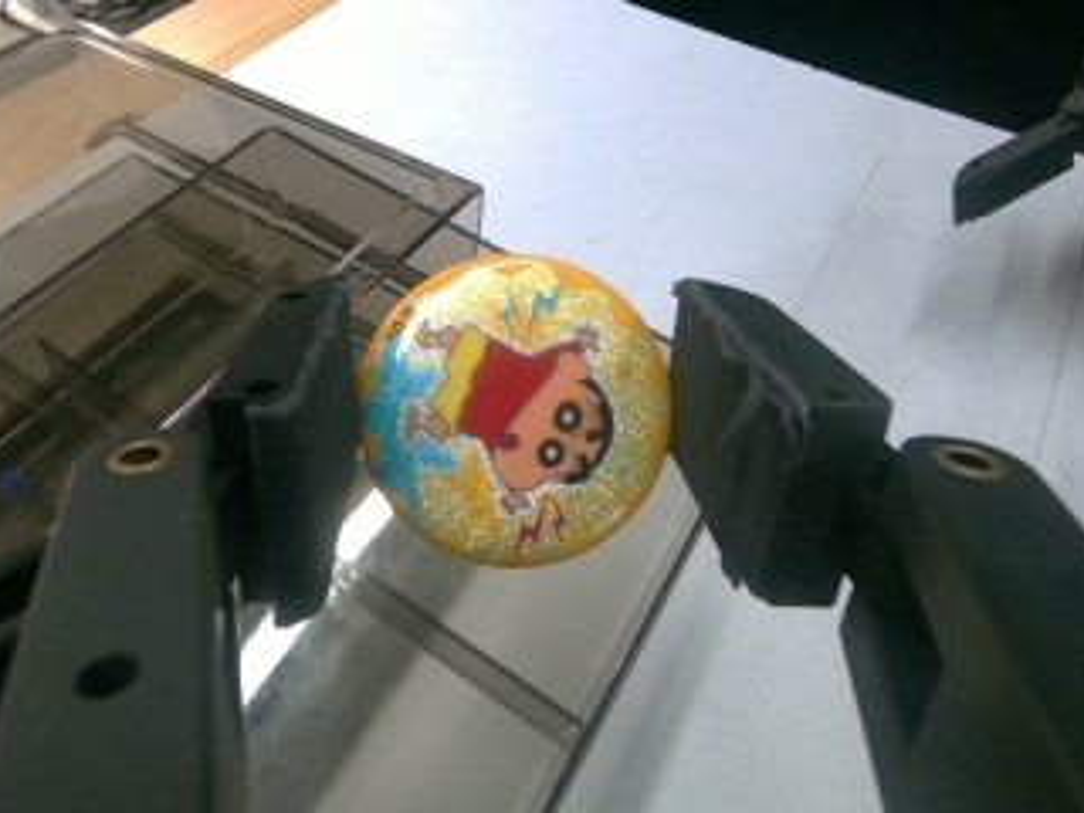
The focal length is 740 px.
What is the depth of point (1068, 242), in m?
0.328
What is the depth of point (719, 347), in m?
0.094
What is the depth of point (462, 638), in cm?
21.1
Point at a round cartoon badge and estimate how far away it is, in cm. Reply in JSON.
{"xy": [509, 374], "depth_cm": 9.5}
